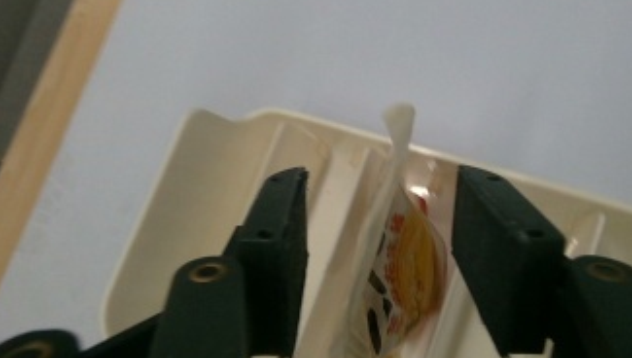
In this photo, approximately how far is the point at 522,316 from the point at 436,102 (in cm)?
20.5

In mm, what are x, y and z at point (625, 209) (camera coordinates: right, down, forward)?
(134, 13, 174)

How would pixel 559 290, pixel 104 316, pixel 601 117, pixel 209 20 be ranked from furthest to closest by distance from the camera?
pixel 209 20 > pixel 601 117 > pixel 104 316 > pixel 559 290

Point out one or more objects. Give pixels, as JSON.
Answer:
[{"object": "small sealed packet", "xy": [403, 259]}]

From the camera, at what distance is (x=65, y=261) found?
337mm

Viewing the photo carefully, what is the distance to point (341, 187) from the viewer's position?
26.6 centimetres

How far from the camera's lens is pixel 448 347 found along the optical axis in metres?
0.22

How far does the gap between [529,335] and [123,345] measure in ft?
0.23

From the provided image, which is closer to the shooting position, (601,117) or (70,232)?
(601,117)

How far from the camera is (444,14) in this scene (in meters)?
0.27

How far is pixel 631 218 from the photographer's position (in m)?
0.18

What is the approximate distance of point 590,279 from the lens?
0.214 feet

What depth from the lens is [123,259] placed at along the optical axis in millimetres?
204

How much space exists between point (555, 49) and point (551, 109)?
0.04 meters

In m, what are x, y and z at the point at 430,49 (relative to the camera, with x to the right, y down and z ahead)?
(0.075, -0.084, 0.270)

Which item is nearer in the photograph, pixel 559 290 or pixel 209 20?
pixel 559 290

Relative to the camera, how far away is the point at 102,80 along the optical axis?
1.191 feet
